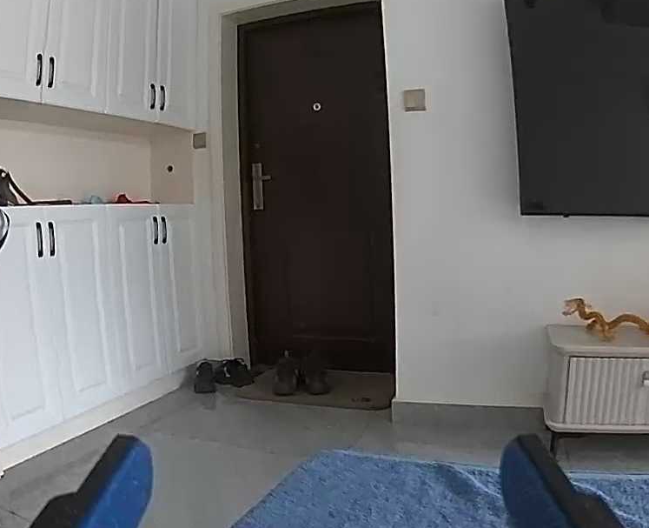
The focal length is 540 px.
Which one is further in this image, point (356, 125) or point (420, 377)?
point (356, 125)

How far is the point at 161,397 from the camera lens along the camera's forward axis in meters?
2.406

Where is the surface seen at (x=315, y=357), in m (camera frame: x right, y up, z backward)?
(-0.043, -0.464, -2.616)

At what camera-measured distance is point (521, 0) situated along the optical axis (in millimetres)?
1673

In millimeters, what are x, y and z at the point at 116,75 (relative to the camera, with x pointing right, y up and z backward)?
(-901, 831, -2105)

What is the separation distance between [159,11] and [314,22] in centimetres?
82.1

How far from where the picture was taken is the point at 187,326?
8.554 ft

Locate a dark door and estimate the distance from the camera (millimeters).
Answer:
(315,195), 2733 millimeters

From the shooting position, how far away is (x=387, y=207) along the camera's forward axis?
2.575 meters

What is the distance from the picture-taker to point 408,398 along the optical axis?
2036mm

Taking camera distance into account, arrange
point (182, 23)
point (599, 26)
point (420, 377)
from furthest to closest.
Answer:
point (182, 23), point (420, 377), point (599, 26)

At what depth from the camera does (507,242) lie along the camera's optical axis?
1.820 m

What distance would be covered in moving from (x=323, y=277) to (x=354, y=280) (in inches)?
6.56

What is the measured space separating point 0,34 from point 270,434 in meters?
1.809

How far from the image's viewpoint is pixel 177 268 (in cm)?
255.1

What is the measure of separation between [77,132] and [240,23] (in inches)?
45.65

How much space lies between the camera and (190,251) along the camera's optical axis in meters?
2.653

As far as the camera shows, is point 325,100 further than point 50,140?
Yes
